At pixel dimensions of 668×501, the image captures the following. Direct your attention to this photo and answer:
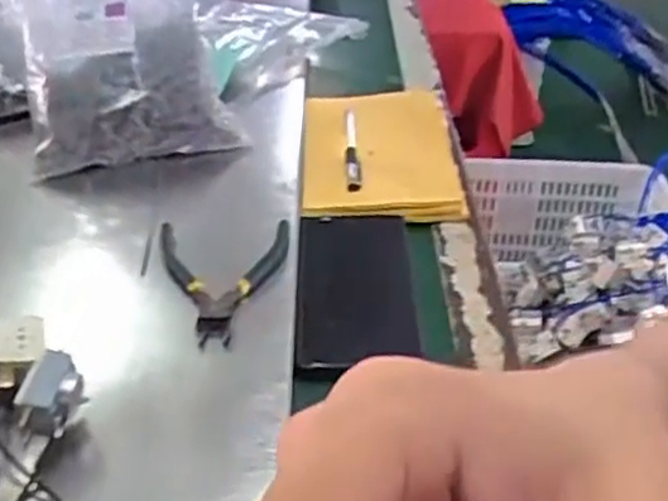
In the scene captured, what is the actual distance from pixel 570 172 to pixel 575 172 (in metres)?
0.021

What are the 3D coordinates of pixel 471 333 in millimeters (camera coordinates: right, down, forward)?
(89, 54, 536)

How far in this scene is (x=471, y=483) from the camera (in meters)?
0.149

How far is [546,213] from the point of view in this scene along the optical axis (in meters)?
1.804

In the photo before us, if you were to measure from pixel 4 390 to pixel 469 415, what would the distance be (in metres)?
0.356

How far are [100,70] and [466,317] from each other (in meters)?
0.350

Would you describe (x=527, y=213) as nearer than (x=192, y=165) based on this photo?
No

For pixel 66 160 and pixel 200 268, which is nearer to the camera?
pixel 66 160

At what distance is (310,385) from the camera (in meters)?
0.503

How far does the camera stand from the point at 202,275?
744 millimetres

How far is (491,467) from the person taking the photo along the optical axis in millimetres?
149

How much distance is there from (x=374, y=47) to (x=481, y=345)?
513 millimetres

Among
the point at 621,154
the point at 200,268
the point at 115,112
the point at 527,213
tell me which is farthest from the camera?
the point at 621,154

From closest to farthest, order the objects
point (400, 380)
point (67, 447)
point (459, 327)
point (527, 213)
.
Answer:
point (400, 380) → point (67, 447) → point (459, 327) → point (527, 213)

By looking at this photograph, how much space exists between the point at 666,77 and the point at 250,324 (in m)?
2.537

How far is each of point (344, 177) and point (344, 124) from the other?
0.320ft

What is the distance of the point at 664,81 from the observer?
2682 mm

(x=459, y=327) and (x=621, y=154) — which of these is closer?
(x=459, y=327)

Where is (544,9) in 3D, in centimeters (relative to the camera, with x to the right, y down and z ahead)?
(66.7, -76.3, 256.9)

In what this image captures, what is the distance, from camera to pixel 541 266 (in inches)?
46.38

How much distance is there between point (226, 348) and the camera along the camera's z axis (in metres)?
0.497

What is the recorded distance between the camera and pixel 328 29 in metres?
0.904

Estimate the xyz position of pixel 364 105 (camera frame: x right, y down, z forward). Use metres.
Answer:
(0.029, -0.140, 0.789)
